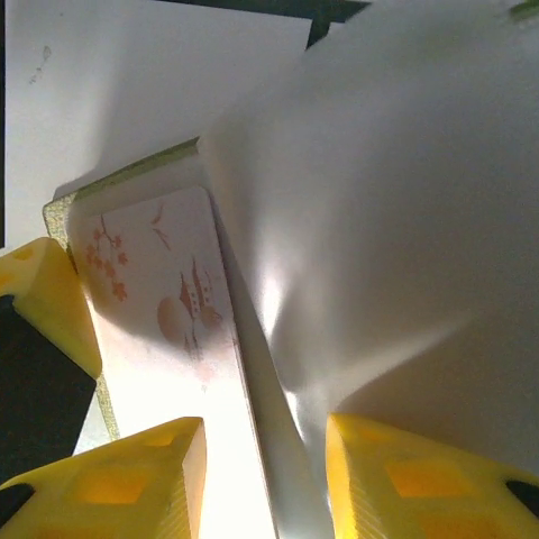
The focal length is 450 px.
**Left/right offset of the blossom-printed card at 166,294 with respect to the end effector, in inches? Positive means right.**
-1.0

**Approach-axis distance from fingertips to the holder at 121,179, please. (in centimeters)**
5.0

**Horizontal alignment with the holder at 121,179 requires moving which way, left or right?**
left

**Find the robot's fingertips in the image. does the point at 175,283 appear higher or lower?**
higher

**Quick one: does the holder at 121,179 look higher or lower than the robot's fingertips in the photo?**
higher

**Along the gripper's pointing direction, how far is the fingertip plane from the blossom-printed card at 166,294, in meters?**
0.036

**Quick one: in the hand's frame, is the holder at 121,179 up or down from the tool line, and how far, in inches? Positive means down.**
-1.7

